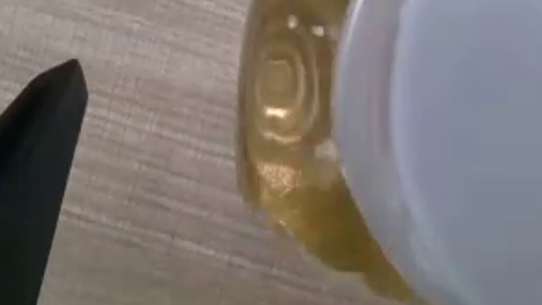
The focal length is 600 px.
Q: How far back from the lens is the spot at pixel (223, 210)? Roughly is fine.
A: approx. 21cm
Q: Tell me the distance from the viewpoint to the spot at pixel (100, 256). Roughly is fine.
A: approx. 21cm
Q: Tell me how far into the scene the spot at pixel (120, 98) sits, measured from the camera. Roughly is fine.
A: approx. 21cm
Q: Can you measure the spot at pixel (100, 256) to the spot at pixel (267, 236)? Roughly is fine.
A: approx. 6cm
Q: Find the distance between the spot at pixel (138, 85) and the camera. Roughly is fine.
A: approx. 20cm
